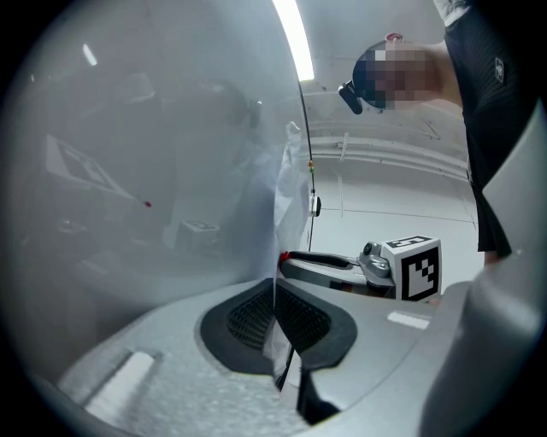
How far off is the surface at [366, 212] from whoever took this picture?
146 cm.
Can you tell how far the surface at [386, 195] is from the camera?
148 cm.
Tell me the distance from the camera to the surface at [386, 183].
157 cm.
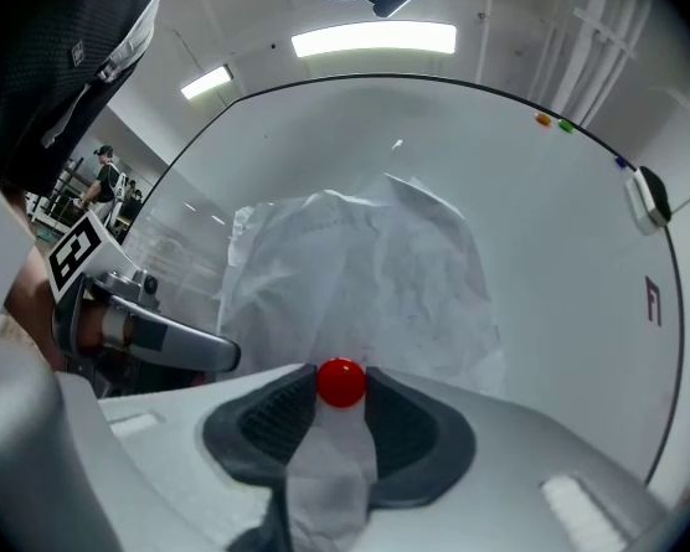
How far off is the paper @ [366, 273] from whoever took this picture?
15 cm.
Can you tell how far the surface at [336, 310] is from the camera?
15 cm.
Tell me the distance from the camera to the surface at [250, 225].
16 cm.
